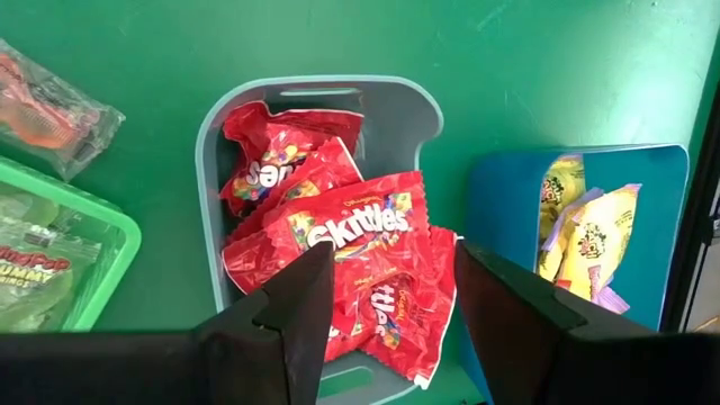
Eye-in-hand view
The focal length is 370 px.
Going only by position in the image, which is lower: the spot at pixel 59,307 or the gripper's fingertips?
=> the spot at pixel 59,307
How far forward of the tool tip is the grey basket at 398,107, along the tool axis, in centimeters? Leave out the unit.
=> 8.7
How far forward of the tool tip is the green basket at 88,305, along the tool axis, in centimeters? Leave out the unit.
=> 0.9
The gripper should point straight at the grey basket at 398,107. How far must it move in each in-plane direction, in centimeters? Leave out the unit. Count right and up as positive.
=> 0.8, 3.6
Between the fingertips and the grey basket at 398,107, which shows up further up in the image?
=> the grey basket at 398,107
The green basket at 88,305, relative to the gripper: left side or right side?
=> left
